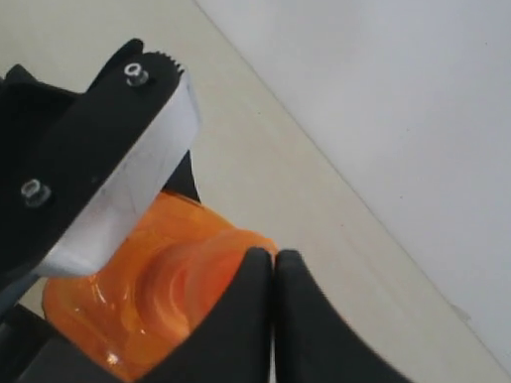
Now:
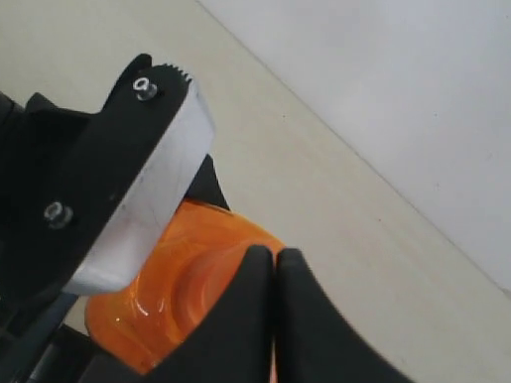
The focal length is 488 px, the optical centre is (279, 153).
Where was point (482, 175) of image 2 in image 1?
[446, 193]
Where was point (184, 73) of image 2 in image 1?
[176, 63]
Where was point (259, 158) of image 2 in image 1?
[232, 154]
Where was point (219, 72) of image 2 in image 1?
[200, 64]
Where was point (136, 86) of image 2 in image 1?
[127, 71]
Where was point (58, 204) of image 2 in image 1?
[36, 182]
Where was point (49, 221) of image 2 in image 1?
[25, 199]
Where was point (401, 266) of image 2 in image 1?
[359, 274]
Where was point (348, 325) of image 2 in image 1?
on the gripper
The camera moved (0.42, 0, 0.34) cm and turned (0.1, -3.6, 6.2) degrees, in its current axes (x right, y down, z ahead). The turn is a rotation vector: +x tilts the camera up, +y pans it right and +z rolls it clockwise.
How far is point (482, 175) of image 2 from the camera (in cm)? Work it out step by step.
Same point in image 1: (446, 193)
Lens distortion: small
With the camera's turn undone = (446, 193) rotated by (-0.1, 3.6, -6.2) degrees = (485, 174)
Shift in x = 485 − 482 = 3 px, too small to triangulate
Depth ≈ 46.4 cm
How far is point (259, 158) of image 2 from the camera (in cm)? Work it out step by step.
Same point in image 1: (232, 154)
Lens distortion: small
With the camera's turn undone = (232, 154) rotated by (-0.1, 3.6, -6.2) degrees = (263, 158)
Shift in x = 263 − 259 = 4 px, too small to triangulate
Depth ≈ 53.6 cm
